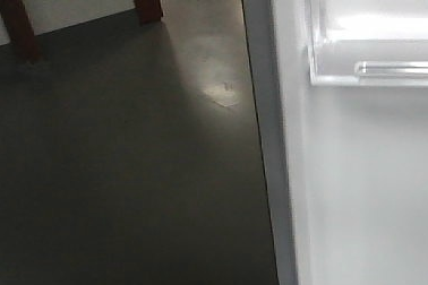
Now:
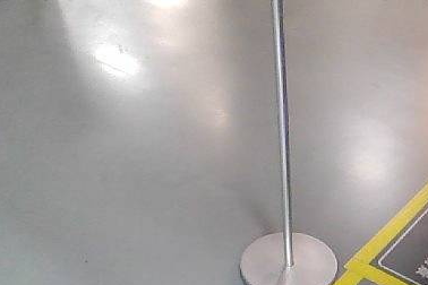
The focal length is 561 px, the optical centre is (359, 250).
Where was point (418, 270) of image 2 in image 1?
out of view
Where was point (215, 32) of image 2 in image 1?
hidden
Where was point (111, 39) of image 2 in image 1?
[216, 77]
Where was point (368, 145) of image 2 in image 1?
out of view
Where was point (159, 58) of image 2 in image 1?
hidden
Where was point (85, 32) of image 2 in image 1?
[193, 72]
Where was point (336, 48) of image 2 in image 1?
hidden
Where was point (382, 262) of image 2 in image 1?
out of view
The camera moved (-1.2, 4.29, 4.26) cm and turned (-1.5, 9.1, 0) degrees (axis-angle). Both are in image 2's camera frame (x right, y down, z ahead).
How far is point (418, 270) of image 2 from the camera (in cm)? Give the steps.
Match in image 1: out of view, so can't triangulate
Depth ~ 162.5 cm
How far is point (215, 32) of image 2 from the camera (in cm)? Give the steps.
Match in image 1: hidden, so can't triangulate
Depth ~ 291.3 cm
